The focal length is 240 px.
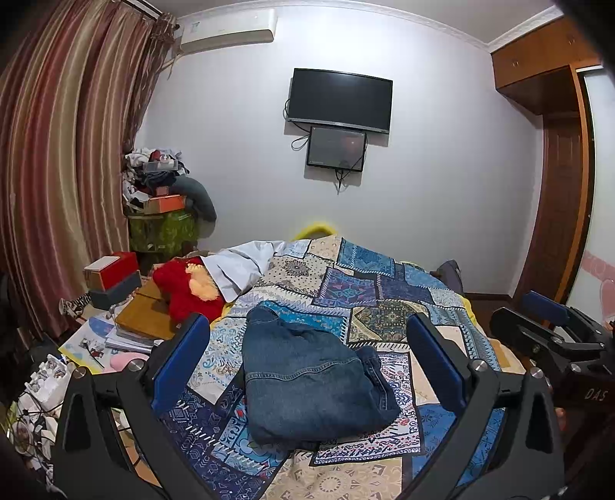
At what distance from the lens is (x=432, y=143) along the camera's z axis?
1542mm

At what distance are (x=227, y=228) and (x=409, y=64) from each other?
206.2cm

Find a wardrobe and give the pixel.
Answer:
[554,192]

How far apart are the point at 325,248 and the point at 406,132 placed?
1.216 meters

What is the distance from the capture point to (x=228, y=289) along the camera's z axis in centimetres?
73.8

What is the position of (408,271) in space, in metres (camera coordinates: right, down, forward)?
(0.446, 0.106, 0.989)

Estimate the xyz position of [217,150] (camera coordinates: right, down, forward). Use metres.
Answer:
(-0.726, -0.775, 1.678)

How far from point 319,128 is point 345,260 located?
1.038 meters

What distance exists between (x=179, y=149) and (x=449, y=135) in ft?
7.388

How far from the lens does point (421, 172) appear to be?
162.4 cm

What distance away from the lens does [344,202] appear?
5.753 ft

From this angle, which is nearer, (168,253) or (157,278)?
(157,278)

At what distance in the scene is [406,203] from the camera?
5.611ft

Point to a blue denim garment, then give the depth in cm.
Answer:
(311, 381), 36.9 cm

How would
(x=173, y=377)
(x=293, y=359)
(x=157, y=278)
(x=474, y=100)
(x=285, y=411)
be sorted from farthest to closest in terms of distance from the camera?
(x=474, y=100) > (x=157, y=278) > (x=293, y=359) > (x=285, y=411) > (x=173, y=377)

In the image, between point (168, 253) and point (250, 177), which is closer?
point (168, 253)

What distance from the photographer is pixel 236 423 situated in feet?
1.078

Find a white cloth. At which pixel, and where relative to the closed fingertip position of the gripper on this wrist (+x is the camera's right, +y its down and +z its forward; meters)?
[238,269], offset (-0.252, 0.046, 0.702)

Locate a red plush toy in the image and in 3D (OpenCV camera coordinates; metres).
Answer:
(185, 289), at (-0.365, 0.123, 0.625)

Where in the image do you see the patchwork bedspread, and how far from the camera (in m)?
(369, 292), 0.782 m

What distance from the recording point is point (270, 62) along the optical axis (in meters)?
1.438

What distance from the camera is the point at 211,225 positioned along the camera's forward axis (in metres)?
1.868
